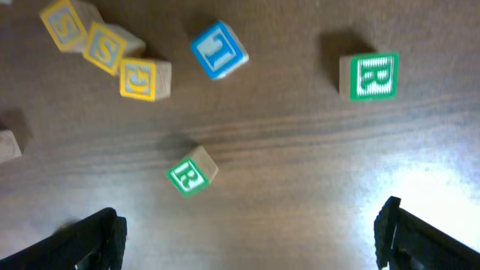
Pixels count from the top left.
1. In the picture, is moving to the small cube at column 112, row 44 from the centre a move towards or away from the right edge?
Away from.
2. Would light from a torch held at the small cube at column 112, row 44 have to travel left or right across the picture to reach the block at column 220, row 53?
Right.
